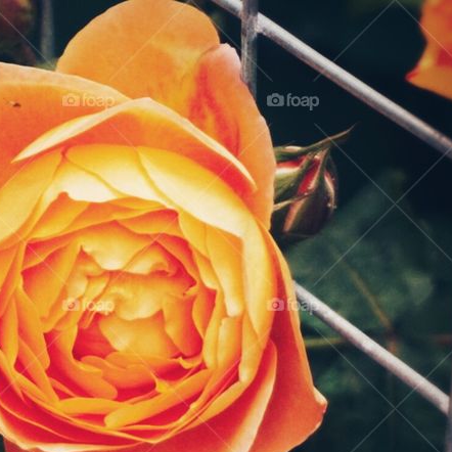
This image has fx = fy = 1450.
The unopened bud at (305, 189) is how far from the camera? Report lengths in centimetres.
26.8
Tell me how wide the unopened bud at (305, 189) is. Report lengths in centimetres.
1.2
